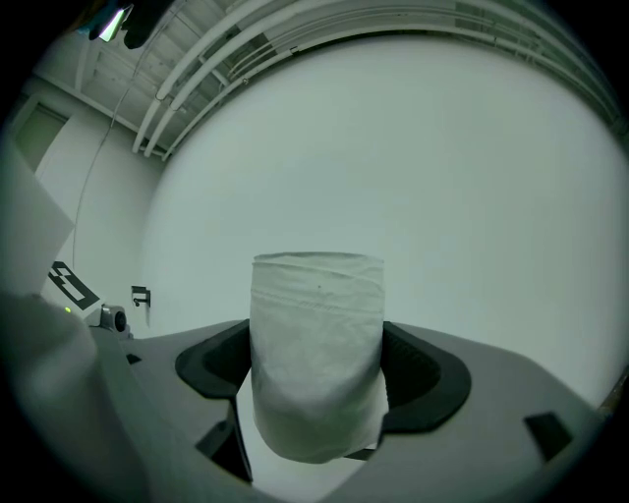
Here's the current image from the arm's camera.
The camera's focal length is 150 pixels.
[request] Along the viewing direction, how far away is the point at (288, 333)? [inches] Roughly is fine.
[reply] 2 inches.
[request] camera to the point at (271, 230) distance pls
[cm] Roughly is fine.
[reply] 27 centimetres.
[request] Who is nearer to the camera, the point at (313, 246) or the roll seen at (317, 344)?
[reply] The roll seen at (317, 344).
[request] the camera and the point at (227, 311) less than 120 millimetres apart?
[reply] No.
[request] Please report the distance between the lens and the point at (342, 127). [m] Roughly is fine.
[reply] 0.27 metres.
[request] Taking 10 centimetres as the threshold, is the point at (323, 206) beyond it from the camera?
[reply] Yes.
